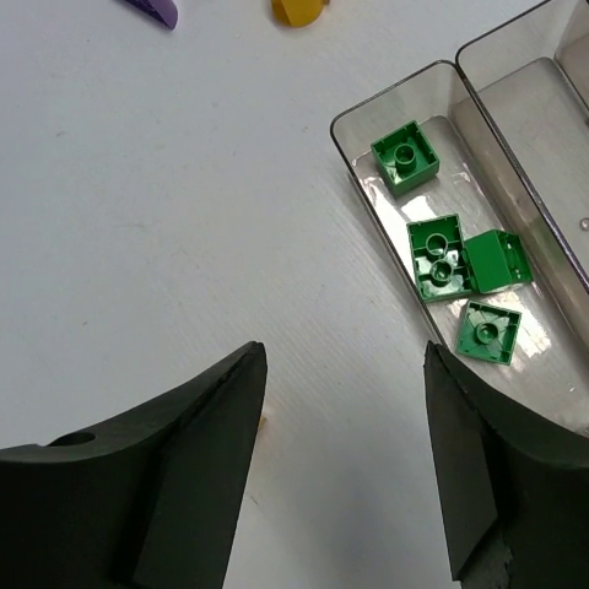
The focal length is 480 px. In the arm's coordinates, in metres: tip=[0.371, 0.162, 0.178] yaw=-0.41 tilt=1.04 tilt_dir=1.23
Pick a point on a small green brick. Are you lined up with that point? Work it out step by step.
Small green brick: pixel (404, 153)
Where the gripper would land if lowered straight down: (382, 365)
Error right in the picture ~ 0.015 m
Error up in the picture ~ 0.133 m
Picture right, in the arm's axes = (cos(yaw), sin(yaw)) = (cos(-0.41), sin(-0.41)) = (0.917, -0.399)
Picture up, in the arm's axes = (-sin(yaw), cos(yaw)) = (0.399, 0.917)
Move = error right * picture right + error up * picture up = 0.015 * (0.917, -0.399) + 0.133 * (0.399, 0.917) = (0.067, 0.116) m
New position = tip + move = (0.371, 0.162) + (0.067, 0.116) = (0.438, 0.278) m
Length of the move = sqrt(0.067**2 + 0.116**2) = 0.134 m
Lined up (within 0.02 m)? 0.134 >= 0.02, so no
